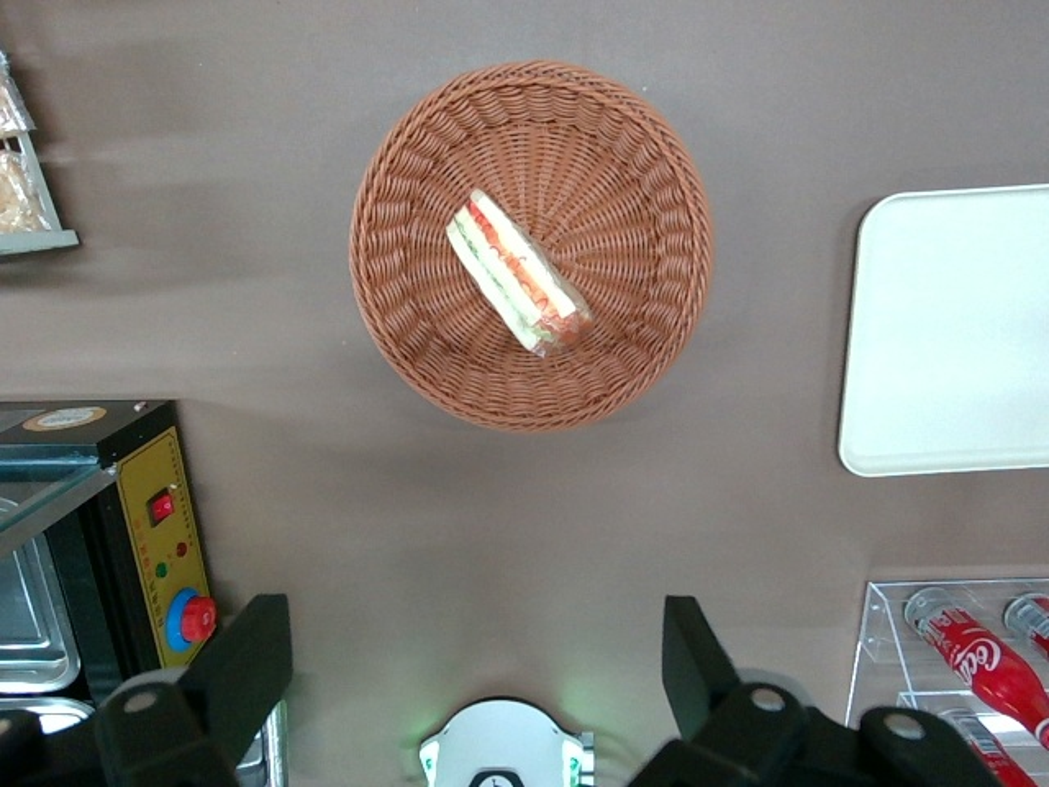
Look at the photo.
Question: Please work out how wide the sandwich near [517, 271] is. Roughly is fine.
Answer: The span of the sandwich near [517, 271] from edge to edge is 5 centimeters.

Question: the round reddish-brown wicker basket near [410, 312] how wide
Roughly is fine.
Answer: The true width of the round reddish-brown wicker basket near [410, 312] is 29 centimeters.

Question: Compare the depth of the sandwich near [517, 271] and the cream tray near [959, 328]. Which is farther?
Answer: Out of the sandwich near [517, 271] and the cream tray near [959, 328], the one further from the camera is the cream tray.

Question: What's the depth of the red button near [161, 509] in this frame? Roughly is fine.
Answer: The red button near [161, 509] sits 58 centimeters from the camera.

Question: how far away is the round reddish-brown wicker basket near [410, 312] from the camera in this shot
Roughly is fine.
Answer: Along the camera's viewing axis, the round reddish-brown wicker basket near [410, 312] is 57 centimeters out.

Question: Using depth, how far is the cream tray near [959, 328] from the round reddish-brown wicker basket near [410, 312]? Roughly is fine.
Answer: Straight-line distance, the cream tray near [959, 328] to the round reddish-brown wicker basket near [410, 312]: 50 centimeters.

